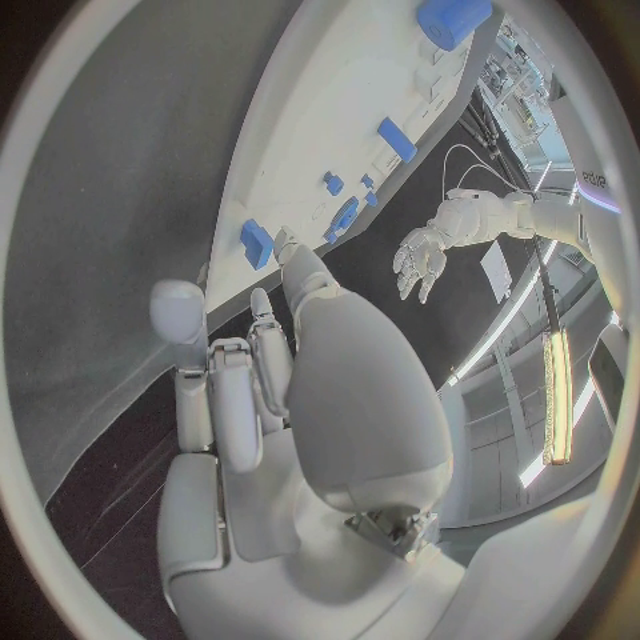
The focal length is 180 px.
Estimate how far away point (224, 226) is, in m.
0.100
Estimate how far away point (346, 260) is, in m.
1.055
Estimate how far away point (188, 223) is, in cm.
8.0
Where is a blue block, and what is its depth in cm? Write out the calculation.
Location: (259, 243)
Opposite edges: (245, 250), (268, 234)
Size in the image = √((268 - 245)² + (250 - 234)²) = 28 px
Real size ≈ 1.9 cm
Distance from the camera = focal length × real size / size in the image = 180 × 1.9 / 28 = 12.2 cm
